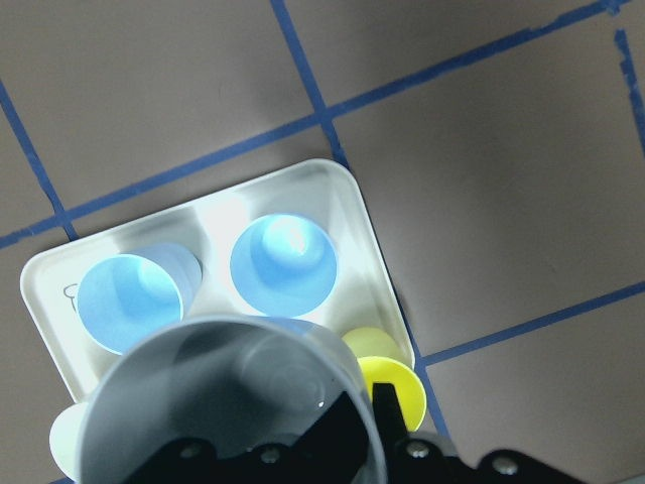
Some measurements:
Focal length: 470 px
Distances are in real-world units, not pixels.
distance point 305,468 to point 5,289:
41.9 centimeters
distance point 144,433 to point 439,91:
32.8 centimeters
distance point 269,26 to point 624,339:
41.0 centimeters
